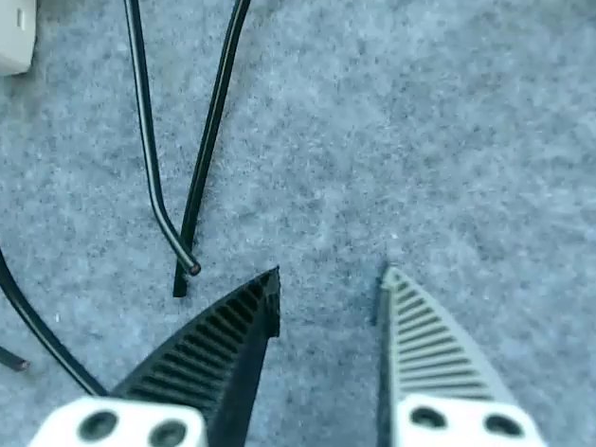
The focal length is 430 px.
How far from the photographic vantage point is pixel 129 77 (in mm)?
149

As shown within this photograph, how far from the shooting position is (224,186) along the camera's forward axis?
138mm

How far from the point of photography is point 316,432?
0.130m

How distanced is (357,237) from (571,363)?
64mm

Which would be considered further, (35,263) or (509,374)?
(35,263)

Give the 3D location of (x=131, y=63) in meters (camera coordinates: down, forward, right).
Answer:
(-0.055, 0.149, -0.058)

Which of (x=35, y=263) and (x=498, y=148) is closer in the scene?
(x=498, y=148)

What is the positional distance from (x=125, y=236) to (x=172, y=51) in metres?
0.065

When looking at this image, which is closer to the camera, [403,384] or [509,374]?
[403,384]

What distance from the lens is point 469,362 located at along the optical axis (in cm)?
8.8

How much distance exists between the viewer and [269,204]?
0.439 ft

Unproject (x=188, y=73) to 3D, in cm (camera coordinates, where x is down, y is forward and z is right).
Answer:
(-5.0, 14.3, -3.6)

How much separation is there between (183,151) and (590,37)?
12.1 centimetres

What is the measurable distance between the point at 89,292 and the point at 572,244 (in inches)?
5.97

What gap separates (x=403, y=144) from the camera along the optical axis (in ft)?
0.404

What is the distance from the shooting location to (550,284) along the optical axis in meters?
0.112

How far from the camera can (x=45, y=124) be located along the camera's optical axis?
15.8 centimetres

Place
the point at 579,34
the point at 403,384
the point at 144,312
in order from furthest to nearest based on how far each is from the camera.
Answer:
1. the point at 144,312
2. the point at 579,34
3. the point at 403,384

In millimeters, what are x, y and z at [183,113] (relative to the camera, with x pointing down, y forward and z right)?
(-37, 143, -38)

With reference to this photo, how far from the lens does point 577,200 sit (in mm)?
111

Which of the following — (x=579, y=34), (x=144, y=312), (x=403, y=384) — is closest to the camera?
(x=403, y=384)

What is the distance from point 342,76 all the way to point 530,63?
0.166 ft

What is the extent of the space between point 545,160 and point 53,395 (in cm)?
17.8
